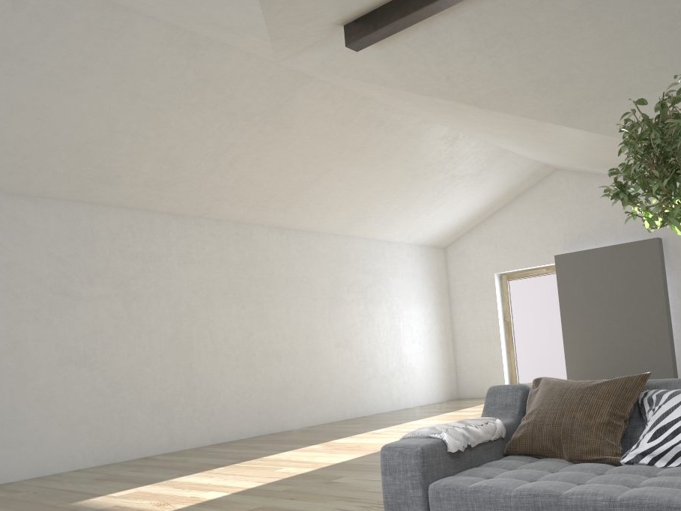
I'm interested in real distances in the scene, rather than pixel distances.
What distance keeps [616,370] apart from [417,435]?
805 cm

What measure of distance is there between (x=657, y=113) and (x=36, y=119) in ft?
18.1

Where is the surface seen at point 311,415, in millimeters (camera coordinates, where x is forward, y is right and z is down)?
(9147, -407, 2224)

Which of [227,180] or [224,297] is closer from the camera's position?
[227,180]

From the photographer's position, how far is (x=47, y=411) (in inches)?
262

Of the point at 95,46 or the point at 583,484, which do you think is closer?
the point at 583,484

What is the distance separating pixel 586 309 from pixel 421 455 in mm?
8366

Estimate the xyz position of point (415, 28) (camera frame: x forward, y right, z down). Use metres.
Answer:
(5.70, 0.63, -1.89)

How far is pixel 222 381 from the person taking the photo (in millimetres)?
8191

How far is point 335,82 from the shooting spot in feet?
22.5

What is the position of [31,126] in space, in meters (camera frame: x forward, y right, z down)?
(6.12, -2.69, -1.12)

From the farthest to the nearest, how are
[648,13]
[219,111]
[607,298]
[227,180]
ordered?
1. [607,298]
2. [227,180]
3. [219,111]
4. [648,13]

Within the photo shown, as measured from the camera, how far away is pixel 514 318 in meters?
11.4

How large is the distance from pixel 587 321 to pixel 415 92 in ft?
17.4

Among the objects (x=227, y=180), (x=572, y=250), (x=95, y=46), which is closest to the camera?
(x=95, y=46)

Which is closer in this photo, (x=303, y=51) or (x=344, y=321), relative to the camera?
(x=303, y=51)

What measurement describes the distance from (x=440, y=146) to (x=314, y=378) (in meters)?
3.63

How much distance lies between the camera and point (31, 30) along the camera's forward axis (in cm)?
527

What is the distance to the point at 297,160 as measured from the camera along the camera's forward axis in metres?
8.01

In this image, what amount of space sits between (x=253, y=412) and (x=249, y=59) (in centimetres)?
436

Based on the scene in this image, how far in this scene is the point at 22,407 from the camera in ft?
21.3

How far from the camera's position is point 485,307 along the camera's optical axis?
37.9 ft

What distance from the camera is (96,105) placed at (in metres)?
6.15
